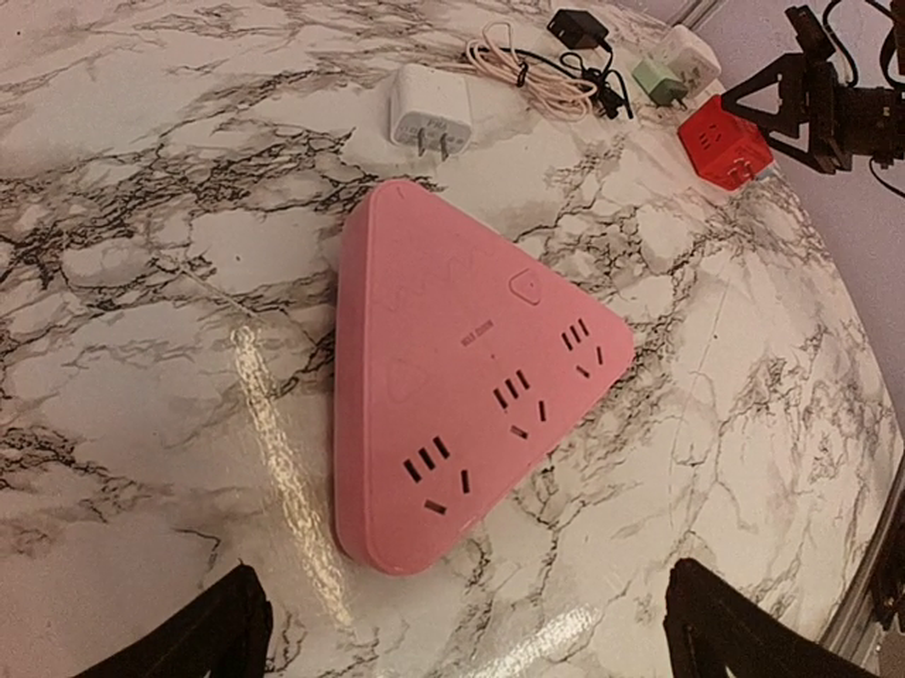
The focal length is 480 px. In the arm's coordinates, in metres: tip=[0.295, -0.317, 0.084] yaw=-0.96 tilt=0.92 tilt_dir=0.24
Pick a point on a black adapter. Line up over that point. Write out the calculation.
Black adapter: at (580, 31)
Going straight down, the gripper lands at: (398, 580)
Gap right in the image ≈ 0.146 m
Gap up in the image ≈ 0.411 m
Image right, in the arm's axes = (cos(yaw), sin(yaw)) = (cos(-0.96), sin(-0.96)) = (0.574, -0.819)
Image up, in the arm's axes = (-sin(yaw), cos(yaw)) = (0.819, 0.574)
Move = gap right × image right + gap up × image up = 0.146 × (0.574, -0.819) + 0.411 × (0.819, 0.574) = (0.420, 0.116) m
New position = tip + move = (0.295, -0.317) + (0.420, 0.116) = (0.715, -0.201) m
Length of the move = √(0.420² + 0.116²) = 0.436 m
Lined up to begin with (within 0.02 m)? 0.436 ≥ 0.02, so no
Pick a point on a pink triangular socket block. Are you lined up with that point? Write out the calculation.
Pink triangular socket block: at (475, 353)
Going straight down, the gripper lands at: (398, 580)
Gap right in the image ≈ 0.024 m
Gap up in the image ≈ 0.076 m
Image right, in the arm's axes = (cos(yaw), sin(yaw)) = (cos(-0.96), sin(-0.96)) = (0.574, -0.819)
Image up, in the arm's axes = (-sin(yaw), cos(yaw)) = (0.819, 0.574)
Move = gap right × image right + gap up × image up = 0.024 × (0.574, -0.819) + 0.076 × (0.819, 0.574) = (0.076, 0.024) m
New position = tip + move = (0.295, -0.317) + (0.076, 0.024) = (0.371, -0.293) m
Length of the move = √(0.076² + 0.024²) = 0.080 m
Lined up (within 0.02 m)? 0.080 ≥ 0.02, so no
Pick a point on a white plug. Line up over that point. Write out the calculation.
White plug: at (429, 102)
Going straight down, the gripper lands at: (398, 580)
Gap right in the image ≈ 0.007 m
Gap up in the image ≈ 0.216 m
Image right, in the arm's axes = (cos(yaw), sin(yaw)) = (cos(-0.96), sin(-0.96)) = (0.574, -0.819)
Image up, in the arm's axes = (-sin(yaw), cos(yaw)) = (0.819, 0.574)
Move = gap right × image right + gap up × image up = 0.007 × (0.574, -0.819) + 0.216 × (0.819, 0.574) = (0.181, 0.118) m
New position = tip + move = (0.295, -0.317) + (0.181, 0.118) = (0.476, -0.199) m
Length of the move = √(0.181² + 0.118²) = 0.216 m
Lined up to begin with (within 0.02 m)? 0.216 ≥ 0.02, so no
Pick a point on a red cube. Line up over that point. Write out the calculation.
Red cube: at (727, 149)
Going straight down, the gripper lands at: (398, 580)
Gap right in the image ≈ 0.270 m
Gap up in the image ≈ 0.302 m
Image right, in the arm's axes = (cos(yaw), sin(yaw)) = (cos(-0.96), sin(-0.96)) = (0.574, -0.819)
Image up, in the arm's axes = (-sin(yaw), cos(yaw)) = (0.819, 0.574)
Move = gap right × image right + gap up × image up = 0.270 × (0.574, -0.819) + 0.302 × (0.819, 0.574) = (0.402, -0.048) m
New position = tip + move = (0.295, -0.317) + (0.402, -0.048) = (0.697, -0.365) m
Length of the move = √(0.402² + (-0.048)²) = 0.405 m
Lined up to begin with (within 0.02 m)? 0.405 ≥ 0.02, so no
